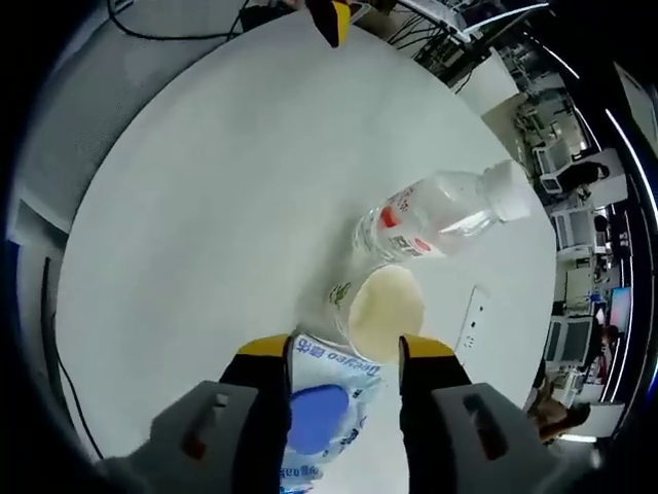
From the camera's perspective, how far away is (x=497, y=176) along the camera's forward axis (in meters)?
0.088

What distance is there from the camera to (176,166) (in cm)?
17.6

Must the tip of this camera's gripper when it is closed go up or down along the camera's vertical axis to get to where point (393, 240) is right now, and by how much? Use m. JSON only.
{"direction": "up", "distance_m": 0.054}

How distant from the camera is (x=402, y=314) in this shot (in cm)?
15.7

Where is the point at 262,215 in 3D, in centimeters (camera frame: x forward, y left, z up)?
(20.6, 7.9, 2.3)

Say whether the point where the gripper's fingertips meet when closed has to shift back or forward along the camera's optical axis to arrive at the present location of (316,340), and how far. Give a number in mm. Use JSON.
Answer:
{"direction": "forward", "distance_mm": 62}

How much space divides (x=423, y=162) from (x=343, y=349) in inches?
10.94

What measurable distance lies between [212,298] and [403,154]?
0.300 m

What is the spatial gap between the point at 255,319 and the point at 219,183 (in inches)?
5.57

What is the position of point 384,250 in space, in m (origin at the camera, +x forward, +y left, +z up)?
(0.182, -0.036, -0.010)

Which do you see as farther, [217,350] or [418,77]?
[418,77]

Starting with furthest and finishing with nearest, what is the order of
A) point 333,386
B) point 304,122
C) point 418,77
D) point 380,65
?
point 418,77 → point 380,65 → point 304,122 → point 333,386

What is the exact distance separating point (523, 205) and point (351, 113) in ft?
0.844

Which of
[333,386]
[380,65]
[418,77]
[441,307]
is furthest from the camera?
[418,77]

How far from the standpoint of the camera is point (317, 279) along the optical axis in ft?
0.707

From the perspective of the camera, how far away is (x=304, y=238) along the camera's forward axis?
0.218 m

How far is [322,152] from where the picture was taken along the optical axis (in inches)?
9.51

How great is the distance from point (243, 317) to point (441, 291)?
0.249 metres

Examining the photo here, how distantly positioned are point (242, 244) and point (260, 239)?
19 mm

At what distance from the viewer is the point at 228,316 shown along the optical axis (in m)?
0.178

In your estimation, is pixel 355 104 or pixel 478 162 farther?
pixel 478 162

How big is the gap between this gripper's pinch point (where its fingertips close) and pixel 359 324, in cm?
1.7

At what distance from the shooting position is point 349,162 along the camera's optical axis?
253 mm

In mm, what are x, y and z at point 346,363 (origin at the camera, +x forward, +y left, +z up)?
(196, -5, -127)

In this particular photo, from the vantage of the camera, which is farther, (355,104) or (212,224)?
(355,104)

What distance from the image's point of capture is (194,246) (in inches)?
6.93

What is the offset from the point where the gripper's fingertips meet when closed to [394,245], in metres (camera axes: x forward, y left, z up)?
(0.037, -0.029, 0.050)
